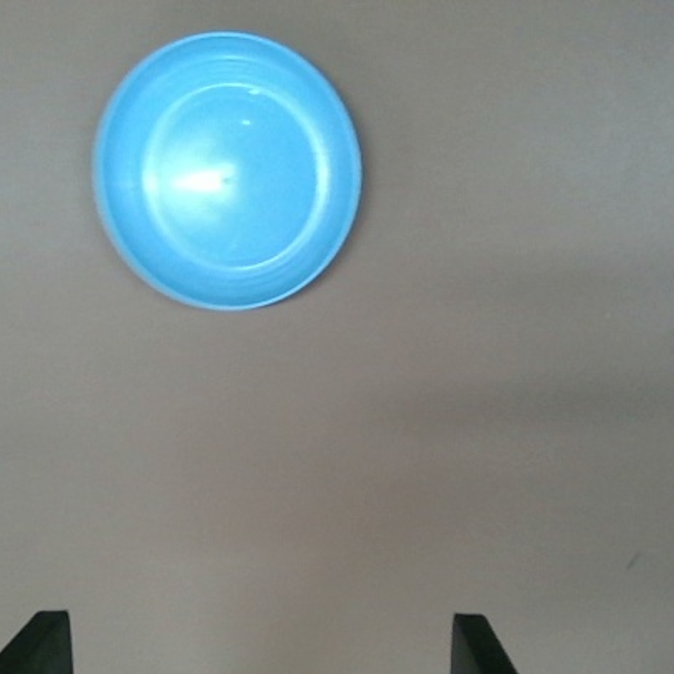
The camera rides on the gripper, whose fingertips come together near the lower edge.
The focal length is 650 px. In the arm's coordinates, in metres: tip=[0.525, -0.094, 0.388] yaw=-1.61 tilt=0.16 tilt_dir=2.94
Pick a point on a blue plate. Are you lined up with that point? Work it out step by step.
Blue plate: pixel (227, 173)
Spot straight below the gripper: (300, 367)
Offset right in the image ≈ -0.055 m
Offset up in the image ≈ 0.156 m
Image right, in the arm's axes = (cos(yaw), sin(yaw)) = (cos(-1.61), sin(-1.61)) = (-0.039, -0.999)
Image up, in the arm's axes = (-sin(yaw), cos(yaw)) = (0.999, -0.039)
Move = offset right × image right + offset up × image up = -0.055 × (-0.039, -0.999) + 0.156 × (0.999, -0.039) = (0.158, 0.049) m
Target = tip + move = (0.525, -0.094) + (0.158, 0.049) = (0.683, -0.045) m
Distance to move = √(0.158² + 0.049²) = 0.165 m
Lined up (within 0.02 m)? 0.165 ≥ 0.02, so no
